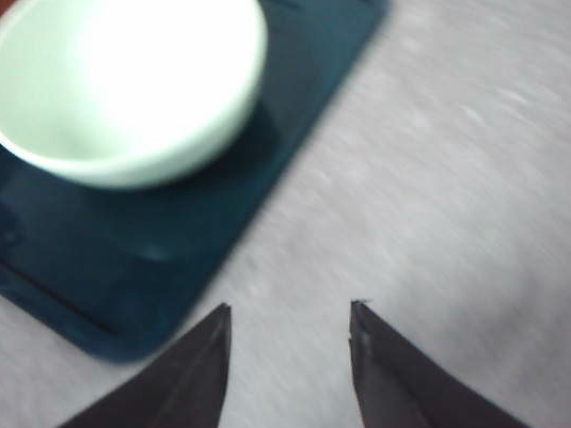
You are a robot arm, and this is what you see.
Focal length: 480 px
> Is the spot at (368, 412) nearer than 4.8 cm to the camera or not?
no
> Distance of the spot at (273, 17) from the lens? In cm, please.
Roughly 29.8 cm from the viewpoint.
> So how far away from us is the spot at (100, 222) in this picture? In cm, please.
Its depth is about 25.2 cm.
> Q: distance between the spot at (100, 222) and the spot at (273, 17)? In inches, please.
6.3 in
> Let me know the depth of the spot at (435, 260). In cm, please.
Roughly 23.1 cm from the viewpoint.
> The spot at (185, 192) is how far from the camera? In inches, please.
10.0 in, roughly.
